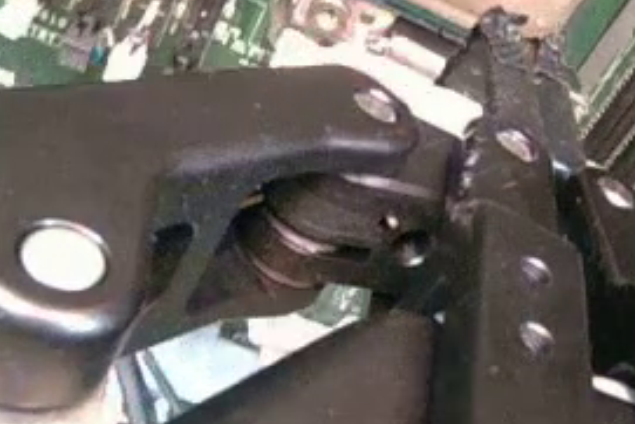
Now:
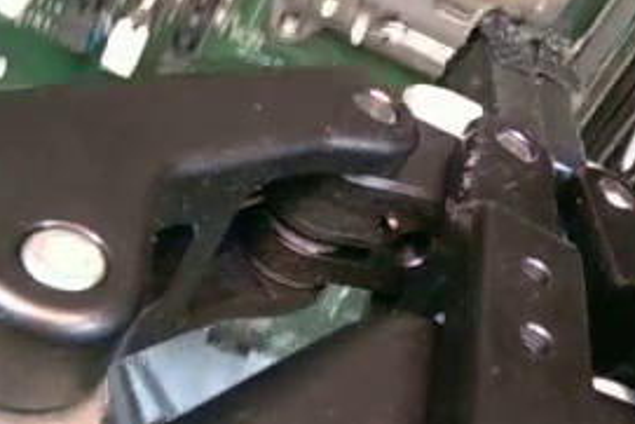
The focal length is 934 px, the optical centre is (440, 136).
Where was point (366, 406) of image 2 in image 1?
on the gripper
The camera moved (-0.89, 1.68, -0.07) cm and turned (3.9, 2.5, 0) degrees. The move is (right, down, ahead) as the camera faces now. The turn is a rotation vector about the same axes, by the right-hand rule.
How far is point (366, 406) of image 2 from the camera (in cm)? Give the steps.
Same point in image 1: it moves with the camera, so can't triangulate
Depth: about 7.5 cm
